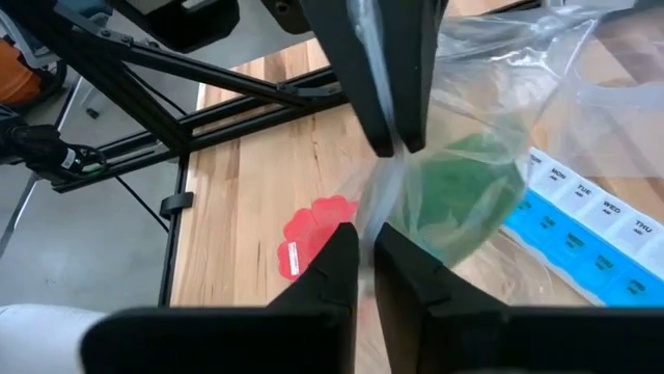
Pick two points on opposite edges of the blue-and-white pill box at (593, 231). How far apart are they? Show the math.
True span ≈ 9.3 cm
Opposite edges: (564, 280), (615, 196)
Span in the image = sqrt((615 - 564)^2 + (280 - 196)^2) = 98 px
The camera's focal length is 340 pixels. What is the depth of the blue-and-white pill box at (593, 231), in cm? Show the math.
Depth = focal length * true span / span in the image = 340 * 9.3 / 98 = 32.3 cm
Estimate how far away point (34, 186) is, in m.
2.144
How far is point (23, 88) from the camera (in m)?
2.565
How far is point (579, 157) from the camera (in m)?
0.368
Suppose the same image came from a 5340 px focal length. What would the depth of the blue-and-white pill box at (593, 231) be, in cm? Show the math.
Depth = focal length * true span / span in the image = 5340 * 9.3 / 98 = 506.8 cm
